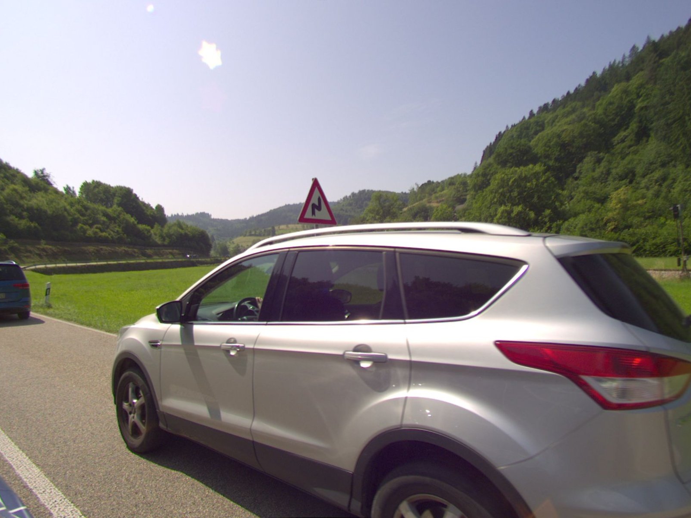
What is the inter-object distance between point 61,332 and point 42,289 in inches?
71.3

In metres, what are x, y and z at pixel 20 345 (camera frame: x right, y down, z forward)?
(-6.13, 1.59, 7.88)

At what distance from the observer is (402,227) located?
7.08 feet

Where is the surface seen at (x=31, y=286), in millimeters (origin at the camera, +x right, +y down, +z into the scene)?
(-7763, 667, 10318)

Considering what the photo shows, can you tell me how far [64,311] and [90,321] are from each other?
14.2 feet

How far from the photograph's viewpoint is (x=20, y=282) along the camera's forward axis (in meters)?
10.2

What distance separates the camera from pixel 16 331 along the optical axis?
9592 millimetres

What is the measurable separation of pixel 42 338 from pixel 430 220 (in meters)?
9.63

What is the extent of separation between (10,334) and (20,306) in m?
1.08

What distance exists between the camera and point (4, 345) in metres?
7.85

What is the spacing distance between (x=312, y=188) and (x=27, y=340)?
6775 millimetres

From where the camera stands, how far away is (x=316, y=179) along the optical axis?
6.86m

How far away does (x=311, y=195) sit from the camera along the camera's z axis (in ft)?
22.1

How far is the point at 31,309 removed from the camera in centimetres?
1022

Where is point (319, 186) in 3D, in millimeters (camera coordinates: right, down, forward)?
(-417, -1141, 6906)

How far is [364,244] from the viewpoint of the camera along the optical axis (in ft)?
7.43

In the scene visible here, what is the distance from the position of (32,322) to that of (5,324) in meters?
0.66

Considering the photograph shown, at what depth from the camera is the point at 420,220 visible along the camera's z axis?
213 cm
